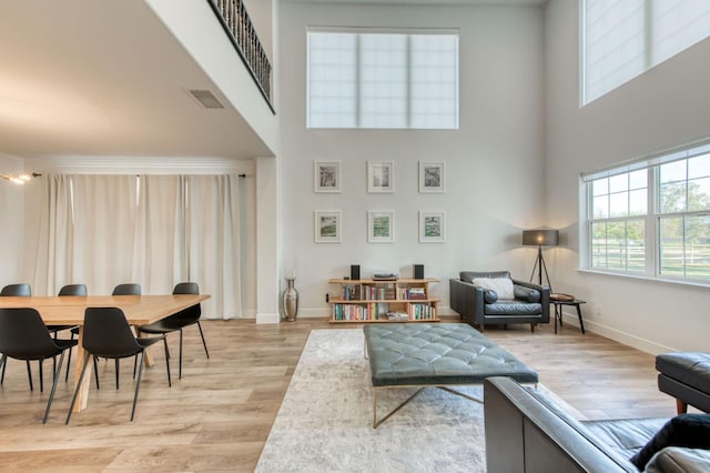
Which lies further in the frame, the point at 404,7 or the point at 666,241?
the point at 404,7

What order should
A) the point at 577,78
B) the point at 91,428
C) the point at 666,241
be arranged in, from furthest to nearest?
the point at 577,78 → the point at 666,241 → the point at 91,428

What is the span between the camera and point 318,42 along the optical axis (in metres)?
5.04

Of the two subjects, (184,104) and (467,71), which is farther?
(467,71)

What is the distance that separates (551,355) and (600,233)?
80.0 inches

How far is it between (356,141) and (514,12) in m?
3.47

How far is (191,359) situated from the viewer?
10.5 feet

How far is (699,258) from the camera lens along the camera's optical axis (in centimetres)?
297

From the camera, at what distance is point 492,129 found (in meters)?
5.12

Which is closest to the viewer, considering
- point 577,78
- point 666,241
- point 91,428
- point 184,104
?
point 91,428

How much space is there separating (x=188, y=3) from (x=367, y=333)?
284 centimetres

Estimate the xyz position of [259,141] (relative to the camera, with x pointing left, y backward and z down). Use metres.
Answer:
(1.25, -3.91, -1.24)

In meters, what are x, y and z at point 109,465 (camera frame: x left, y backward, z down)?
(1.39, -1.70, 1.30)

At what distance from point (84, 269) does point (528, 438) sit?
5.97m

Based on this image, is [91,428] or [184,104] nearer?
[91,428]

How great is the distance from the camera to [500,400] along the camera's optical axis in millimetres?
1149

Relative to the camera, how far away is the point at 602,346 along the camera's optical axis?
11.4 feet

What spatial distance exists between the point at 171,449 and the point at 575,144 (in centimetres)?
575

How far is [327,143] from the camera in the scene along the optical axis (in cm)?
499

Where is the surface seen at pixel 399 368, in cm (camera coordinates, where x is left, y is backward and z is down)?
(-30, -202, 89)

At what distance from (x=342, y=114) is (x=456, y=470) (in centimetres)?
485

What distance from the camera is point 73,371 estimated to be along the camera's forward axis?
9.66ft

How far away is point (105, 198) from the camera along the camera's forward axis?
184 inches
